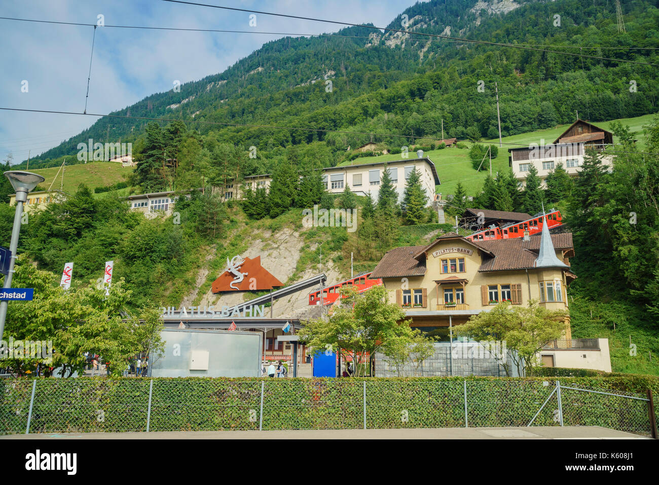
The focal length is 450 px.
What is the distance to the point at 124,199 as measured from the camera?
77438 millimetres

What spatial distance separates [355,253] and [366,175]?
18.6 meters

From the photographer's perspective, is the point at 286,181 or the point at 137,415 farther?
the point at 286,181

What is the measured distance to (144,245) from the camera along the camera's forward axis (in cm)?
6250

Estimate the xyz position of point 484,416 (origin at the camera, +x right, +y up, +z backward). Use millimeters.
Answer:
(4835, -5428, -14133)

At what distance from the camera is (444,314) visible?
3497 cm

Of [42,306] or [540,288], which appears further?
[540,288]

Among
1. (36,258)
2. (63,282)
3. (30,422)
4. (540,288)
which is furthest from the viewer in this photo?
(36,258)

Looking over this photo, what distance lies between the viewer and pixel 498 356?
23.2 meters

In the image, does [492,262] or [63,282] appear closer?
[492,262]

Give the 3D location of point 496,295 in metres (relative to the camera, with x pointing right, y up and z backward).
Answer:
(13.08, -4.18, -35.56)

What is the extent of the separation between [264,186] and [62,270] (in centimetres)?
3230

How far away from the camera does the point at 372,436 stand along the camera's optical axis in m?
12.1

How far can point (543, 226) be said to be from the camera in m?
33.7

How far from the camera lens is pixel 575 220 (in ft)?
156

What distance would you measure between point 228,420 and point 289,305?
37982 mm

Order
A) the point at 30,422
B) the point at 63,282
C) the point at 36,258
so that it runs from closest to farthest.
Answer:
the point at 30,422 < the point at 63,282 < the point at 36,258

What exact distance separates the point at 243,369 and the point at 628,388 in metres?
13.1

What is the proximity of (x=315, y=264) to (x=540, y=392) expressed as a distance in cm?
4522

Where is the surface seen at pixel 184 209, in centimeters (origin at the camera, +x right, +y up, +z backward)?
(-2306, 533, -7212)

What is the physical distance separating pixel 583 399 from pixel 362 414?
7072 mm

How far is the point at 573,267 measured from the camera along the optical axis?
4434cm

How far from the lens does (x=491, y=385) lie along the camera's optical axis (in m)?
14.3
